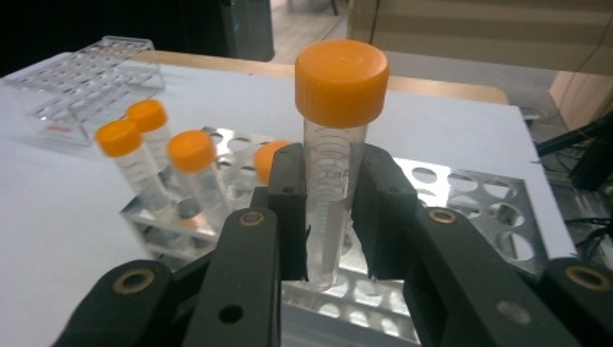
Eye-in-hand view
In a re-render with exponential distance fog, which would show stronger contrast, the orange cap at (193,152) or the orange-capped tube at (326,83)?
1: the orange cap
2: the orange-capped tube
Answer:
2
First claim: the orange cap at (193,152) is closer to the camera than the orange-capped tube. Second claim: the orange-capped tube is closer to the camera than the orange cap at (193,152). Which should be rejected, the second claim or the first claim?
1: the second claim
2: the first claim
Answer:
2
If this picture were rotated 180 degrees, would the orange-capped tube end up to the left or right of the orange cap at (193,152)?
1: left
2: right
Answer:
1
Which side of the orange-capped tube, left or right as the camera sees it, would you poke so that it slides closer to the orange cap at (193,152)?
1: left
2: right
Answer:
2
